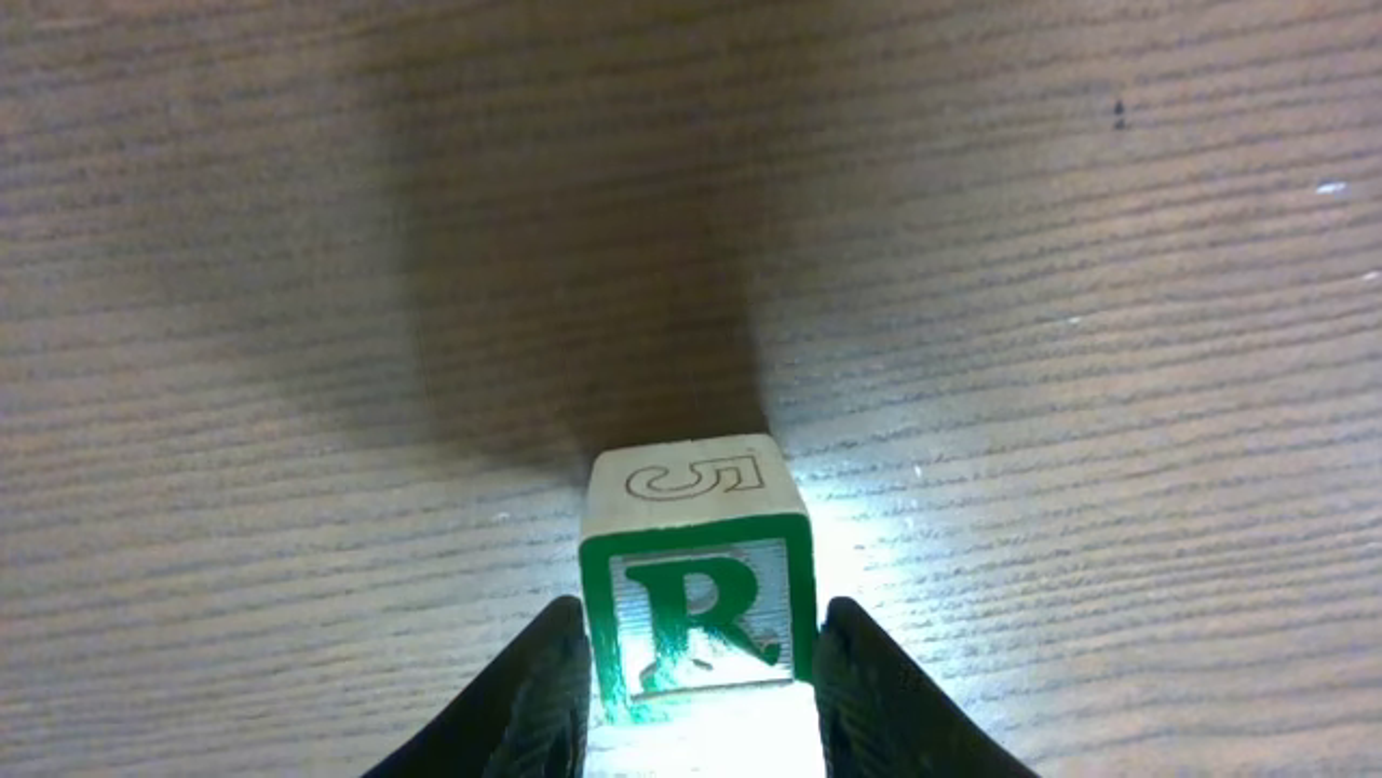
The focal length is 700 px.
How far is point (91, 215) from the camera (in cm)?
10.2
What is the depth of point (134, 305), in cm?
10.6
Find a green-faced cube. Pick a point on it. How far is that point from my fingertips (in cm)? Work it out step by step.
Where the fingertips would meet: at (689, 638), depth ~ 9.5 cm
Green-faced cube: at (698, 575), depth ~ 9.1 cm
Ahead = object depth - fingertip depth = 9.1 - 9.5 = -0.4 cm
Right of the fingertips ~ 0.1 cm
Down from the fingertips ~ -1.0 cm
Total distance = sqrt(ahead**2 + right**2 + down**2) = sqrt((-0.4)**2 + 0.1**2 + (-1.0)**2) = 1.1 cm
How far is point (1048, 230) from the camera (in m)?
0.111
